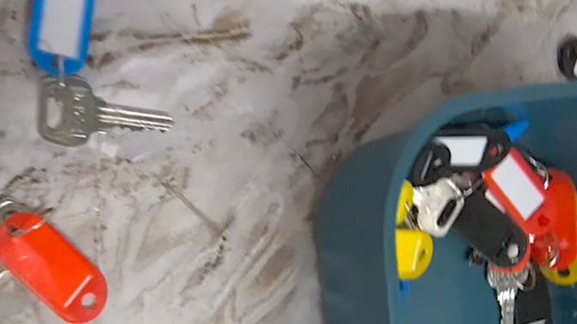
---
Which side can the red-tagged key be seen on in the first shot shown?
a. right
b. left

b.

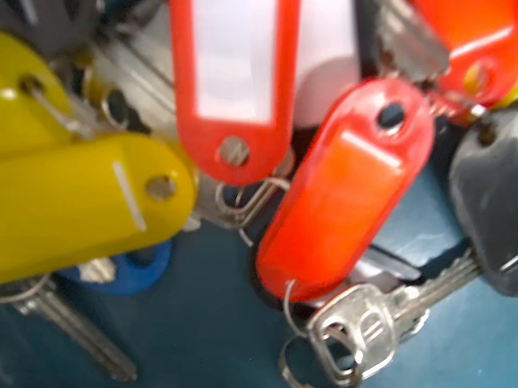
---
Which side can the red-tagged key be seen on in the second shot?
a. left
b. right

b.

